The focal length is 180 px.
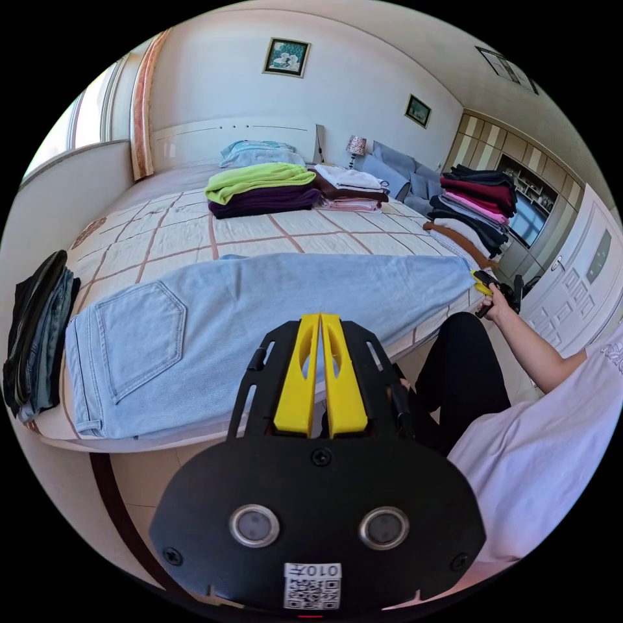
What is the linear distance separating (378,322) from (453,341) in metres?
0.394

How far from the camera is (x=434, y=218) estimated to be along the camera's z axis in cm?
97.5

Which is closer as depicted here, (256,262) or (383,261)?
(256,262)

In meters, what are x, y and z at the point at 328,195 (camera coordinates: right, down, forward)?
(0.073, -0.648, 0.830)

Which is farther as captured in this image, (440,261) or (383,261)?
(440,261)

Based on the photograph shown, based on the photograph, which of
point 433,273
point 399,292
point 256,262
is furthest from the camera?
point 433,273

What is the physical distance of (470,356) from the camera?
48.9cm

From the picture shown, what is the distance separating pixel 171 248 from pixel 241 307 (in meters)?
0.449

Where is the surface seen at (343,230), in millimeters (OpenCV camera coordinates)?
(129, -395, 753)

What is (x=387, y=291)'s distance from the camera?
1.676 ft

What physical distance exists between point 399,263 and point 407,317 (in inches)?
8.68

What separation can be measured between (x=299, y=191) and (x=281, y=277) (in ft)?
2.057

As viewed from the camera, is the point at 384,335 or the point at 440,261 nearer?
the point at 384,335

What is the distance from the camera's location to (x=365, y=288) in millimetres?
492

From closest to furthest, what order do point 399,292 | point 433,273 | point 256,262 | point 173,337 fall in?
point 173,337, point 256,262, point 399,292, point 433,273

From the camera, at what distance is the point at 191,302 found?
12.65 inches

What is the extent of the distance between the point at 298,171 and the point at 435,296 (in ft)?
2.727

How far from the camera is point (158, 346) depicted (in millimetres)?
264

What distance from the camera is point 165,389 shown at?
0.797 feet

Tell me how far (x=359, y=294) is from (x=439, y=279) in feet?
1.480

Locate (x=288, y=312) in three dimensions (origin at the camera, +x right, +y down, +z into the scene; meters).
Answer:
(-0.058, -0.014, 0.395)

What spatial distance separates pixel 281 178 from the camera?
2.257 feet

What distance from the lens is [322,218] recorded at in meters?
0.804
